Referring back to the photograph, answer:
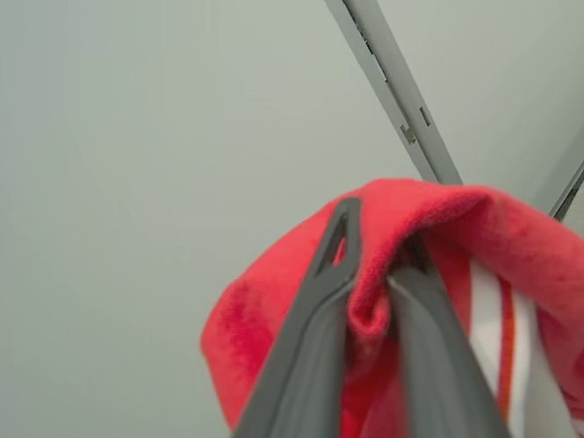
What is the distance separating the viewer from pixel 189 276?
1.806 feet

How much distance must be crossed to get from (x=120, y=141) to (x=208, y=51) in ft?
0.487

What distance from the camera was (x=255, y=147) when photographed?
57.4 cm

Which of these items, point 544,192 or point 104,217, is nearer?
point 104,217

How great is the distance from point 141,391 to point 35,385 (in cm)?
11.0

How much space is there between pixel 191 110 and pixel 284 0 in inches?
7.74

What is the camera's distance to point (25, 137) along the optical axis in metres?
0.447

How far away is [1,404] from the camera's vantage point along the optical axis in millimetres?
469

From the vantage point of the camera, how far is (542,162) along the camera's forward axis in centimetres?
90.0

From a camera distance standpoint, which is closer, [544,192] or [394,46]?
[394,46]

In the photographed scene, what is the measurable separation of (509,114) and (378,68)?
1.159 ft

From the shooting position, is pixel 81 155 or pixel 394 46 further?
pixel 394 46

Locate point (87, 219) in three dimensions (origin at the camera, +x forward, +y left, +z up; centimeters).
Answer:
(48.7, 21.4, 0.0)

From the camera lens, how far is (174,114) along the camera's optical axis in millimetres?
517

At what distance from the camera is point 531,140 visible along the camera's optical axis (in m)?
0.874

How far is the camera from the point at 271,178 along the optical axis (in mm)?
590

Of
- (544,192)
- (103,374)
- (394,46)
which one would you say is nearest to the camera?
(103,374)

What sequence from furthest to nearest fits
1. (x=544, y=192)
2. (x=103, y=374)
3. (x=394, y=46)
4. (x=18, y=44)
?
1. (x=544, y=192)
2. (x=394, y=46)
3. (x=103, y=374)
4. (x=18, y=44)

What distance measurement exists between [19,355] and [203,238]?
0.221 meters

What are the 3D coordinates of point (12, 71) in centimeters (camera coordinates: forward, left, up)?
(43.4, 26.1, 13.9)

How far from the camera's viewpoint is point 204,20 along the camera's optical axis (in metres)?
0.519

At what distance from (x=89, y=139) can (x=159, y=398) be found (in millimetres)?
315

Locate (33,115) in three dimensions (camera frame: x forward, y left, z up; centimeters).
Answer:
(44.8, 24.8, 10.1)
